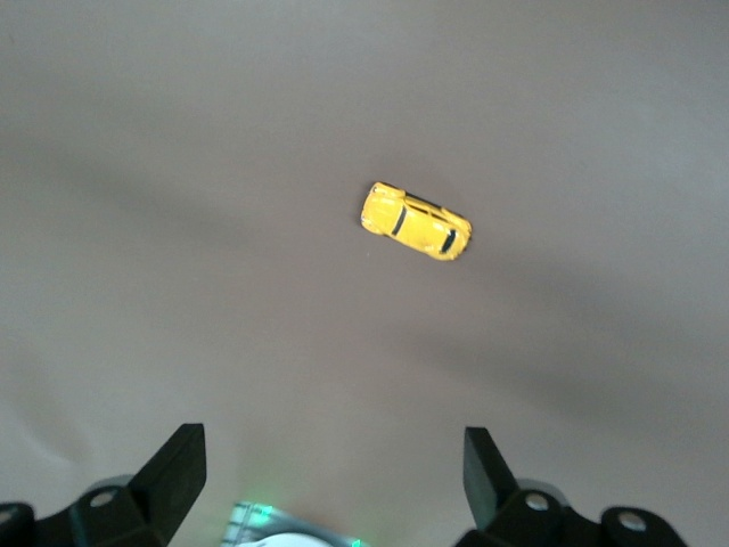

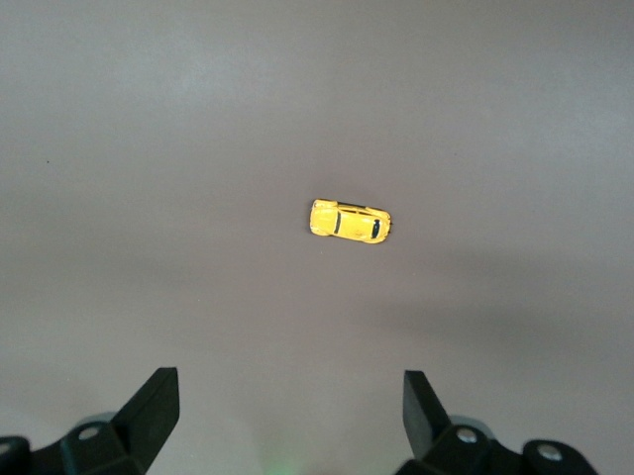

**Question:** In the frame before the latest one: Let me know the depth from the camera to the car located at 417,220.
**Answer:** 40.5 cm

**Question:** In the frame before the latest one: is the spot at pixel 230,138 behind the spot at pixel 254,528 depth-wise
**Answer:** Nope

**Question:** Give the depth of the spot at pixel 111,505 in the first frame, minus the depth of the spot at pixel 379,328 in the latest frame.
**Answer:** -45.5 cm

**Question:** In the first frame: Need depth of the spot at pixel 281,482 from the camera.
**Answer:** 57.8 cm

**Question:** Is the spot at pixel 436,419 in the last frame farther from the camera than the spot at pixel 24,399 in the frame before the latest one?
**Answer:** Nope

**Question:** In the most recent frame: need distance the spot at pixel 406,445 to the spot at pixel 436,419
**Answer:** 56.9 cm

